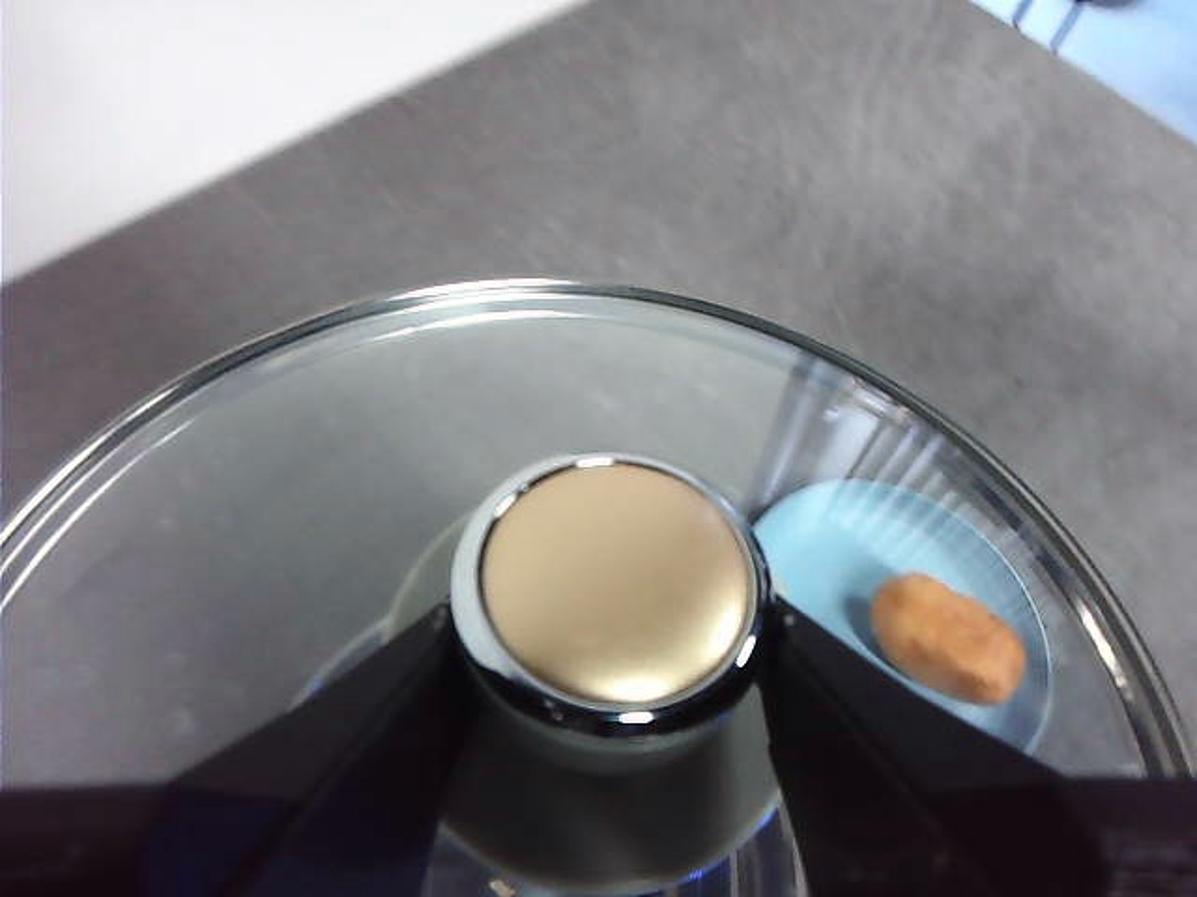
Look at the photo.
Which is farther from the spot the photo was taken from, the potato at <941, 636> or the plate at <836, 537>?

It's the plate.

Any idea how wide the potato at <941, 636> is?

The potato at <941, 636>: about 2.1 inches.

